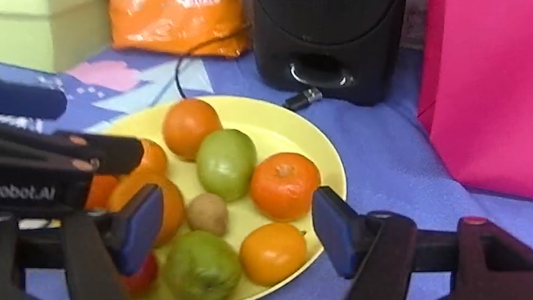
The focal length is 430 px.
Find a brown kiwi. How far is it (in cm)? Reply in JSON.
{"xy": [207, 213], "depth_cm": 23.1}
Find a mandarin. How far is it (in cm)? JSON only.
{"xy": [284, 185], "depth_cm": 23.1}
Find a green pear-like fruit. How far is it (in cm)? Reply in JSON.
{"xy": [201, 267], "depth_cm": 18.7}
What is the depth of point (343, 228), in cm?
9.6
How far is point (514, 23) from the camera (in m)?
0.217
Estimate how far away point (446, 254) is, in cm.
8.1
